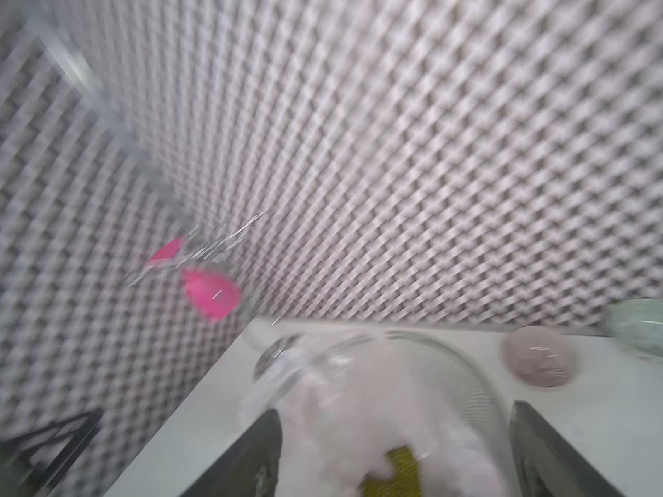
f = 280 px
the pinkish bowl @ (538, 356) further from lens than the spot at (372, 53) yes
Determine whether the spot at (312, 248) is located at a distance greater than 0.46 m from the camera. yes
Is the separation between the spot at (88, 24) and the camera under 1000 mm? yes
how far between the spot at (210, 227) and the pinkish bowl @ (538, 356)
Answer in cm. approx. 79.4 cm
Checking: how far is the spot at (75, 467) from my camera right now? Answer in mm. approx. 603 mm
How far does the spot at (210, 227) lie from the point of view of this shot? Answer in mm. approx. 788 mm
